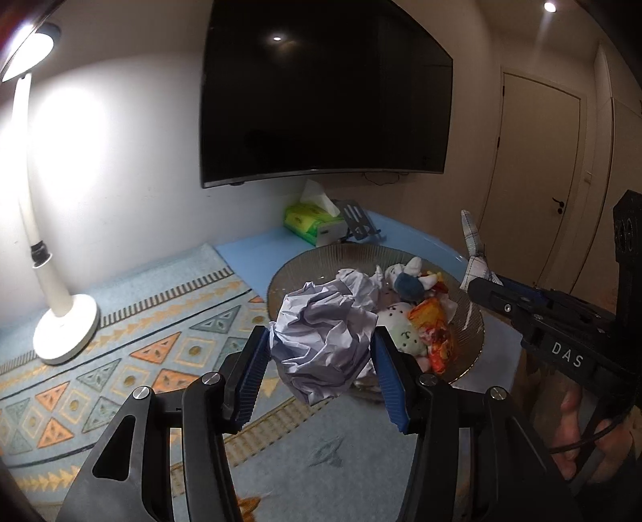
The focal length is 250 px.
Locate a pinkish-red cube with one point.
I don't see the pinkish-red cube anywhere in the frame.
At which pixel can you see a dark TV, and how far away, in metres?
x=325, y=92, 0.388 m
